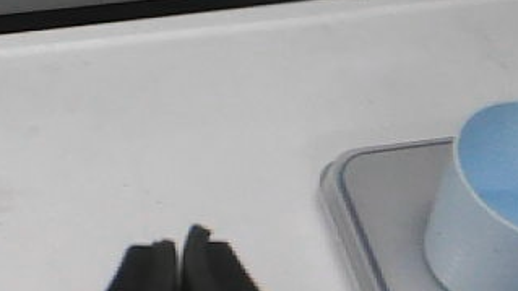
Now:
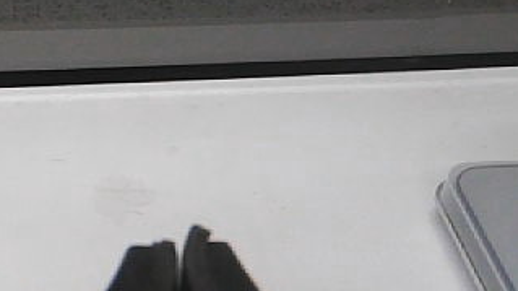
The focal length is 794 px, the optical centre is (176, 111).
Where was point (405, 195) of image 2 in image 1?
[286, 173]
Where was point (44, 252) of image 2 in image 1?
out of view
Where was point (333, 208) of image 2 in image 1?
[210, 198]
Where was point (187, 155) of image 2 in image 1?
[46, 138]
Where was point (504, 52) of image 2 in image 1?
out of view
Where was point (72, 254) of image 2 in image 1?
out of view
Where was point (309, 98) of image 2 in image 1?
[182, 47]
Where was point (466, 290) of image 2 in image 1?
out of view
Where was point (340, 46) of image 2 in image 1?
out of view
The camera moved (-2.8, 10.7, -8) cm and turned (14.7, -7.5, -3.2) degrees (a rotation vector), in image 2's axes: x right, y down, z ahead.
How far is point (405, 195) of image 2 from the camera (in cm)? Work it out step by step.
Same point in image 1: (286, 173)
Lens distortion: small
Without the rotation = (286, 173) rotated by (-14.7, 7.5, 3.2) degrees = (395, 402)
Parallax in y = 402 - 195 = 207 px
Pixels from centre = 402 - 111 = 291 px
Depth = (focal length × move down - pixels from centre × move ahead) / parallax = (794 × 10.7 - 291 × (-8)) / 207 = (8495.8 - (-2328)) / 207 = 10823.8 / 207 = 52.3 cm
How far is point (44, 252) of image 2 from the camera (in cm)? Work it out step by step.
Same point in image 1: out of view, so can't triangulate
Estimated depth ≈ 47.4 cm
